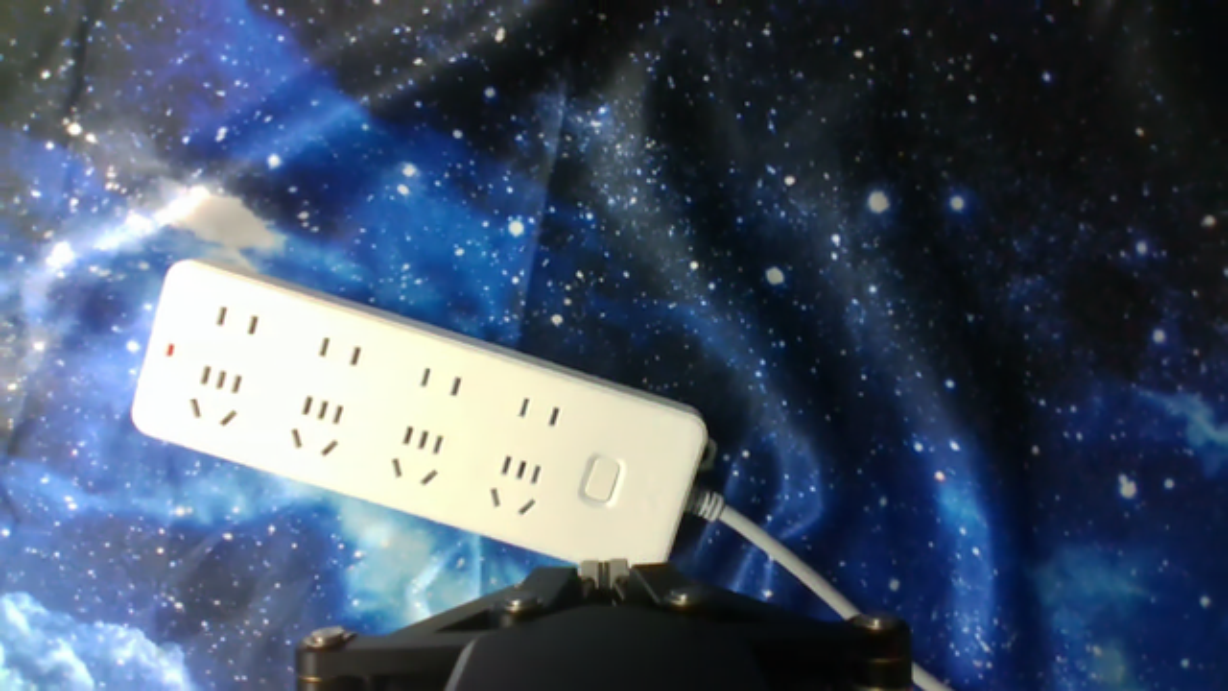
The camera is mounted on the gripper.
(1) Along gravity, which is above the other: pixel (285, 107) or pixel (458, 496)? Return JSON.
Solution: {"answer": "pixel (458, 496)"}
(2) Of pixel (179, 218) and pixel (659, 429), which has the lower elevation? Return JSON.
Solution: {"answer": "pixel (179, 218)"}
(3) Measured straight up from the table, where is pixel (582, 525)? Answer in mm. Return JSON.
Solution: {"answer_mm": 26}
